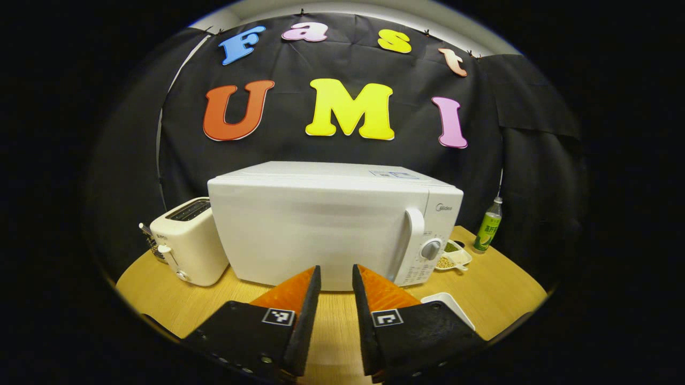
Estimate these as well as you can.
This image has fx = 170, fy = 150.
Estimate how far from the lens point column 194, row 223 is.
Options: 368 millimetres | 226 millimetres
226 millimetres
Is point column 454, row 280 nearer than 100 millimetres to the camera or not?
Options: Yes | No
No
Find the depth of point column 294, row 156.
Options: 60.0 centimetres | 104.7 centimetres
60.0 centimetres
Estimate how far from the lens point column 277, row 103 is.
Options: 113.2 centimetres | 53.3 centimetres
53.3 centimetres
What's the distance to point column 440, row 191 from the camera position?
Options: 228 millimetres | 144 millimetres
228 millimetres
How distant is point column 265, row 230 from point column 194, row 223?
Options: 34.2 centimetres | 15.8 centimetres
15.8 centimetres
